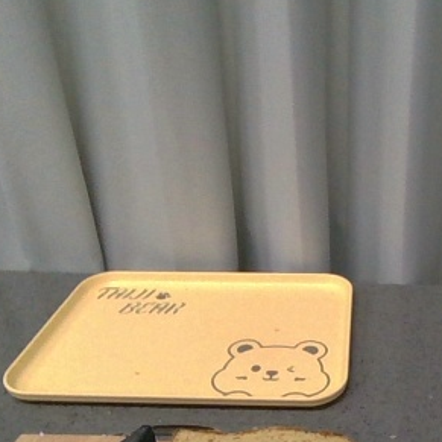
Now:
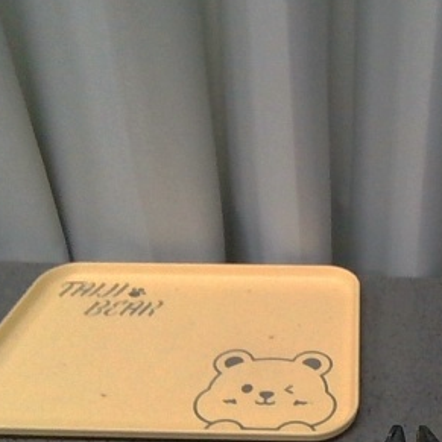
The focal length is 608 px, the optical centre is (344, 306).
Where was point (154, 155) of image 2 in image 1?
[180, 179]
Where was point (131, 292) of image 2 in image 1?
[158, 295]
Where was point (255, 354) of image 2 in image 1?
[263, 343]
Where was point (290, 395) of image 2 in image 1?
[292, 373]
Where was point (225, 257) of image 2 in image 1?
[238, 267]
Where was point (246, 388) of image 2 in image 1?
[255, 368]
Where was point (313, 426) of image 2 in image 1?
[310, 395]
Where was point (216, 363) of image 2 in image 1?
[230, 349]
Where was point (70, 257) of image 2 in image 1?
[105, 268]
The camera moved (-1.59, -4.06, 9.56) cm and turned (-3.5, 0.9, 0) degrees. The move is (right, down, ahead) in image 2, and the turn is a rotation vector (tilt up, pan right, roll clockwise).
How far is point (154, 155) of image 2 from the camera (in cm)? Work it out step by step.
Same point in image 1: (180, 179)
Lens distortion: small
Without the rotation = (180, 179) rotated by (3.5, -0.9, 0) degrees = (167, 139)
Disparity in y = 139 - 155 = -16 px
Pixels from centre = 139 - 306 = -167 px
Depth = (focal length * move down - pixels from centre * move ahead) / disparity = (608 * (-4.06) - (-167) * 9.56) / (-16) = (-2468.48 - (-1596.52)) / (-16) = -871.96 / (-16) = 54.5 cm
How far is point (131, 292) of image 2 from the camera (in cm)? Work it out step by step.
Same point in image 1: (158, 295)
Lens distortion: small
Without the rotation = (158, 295) rotated by (3.5, -0.9, 0) degrees = (147, 258)
Disparity in y = 258 - 292 = -34 px
Pixels from centre = 258 - 306 = -48 px
Depth = (focal length * move down - pixels from centre * move ahead) / disparity = (608 * (-4.06) - (-48) * 9.56) / (-34) = (-2468.48 - (-458.88)) / (-34) = -2009.6 / (-34) = 59.1 cm
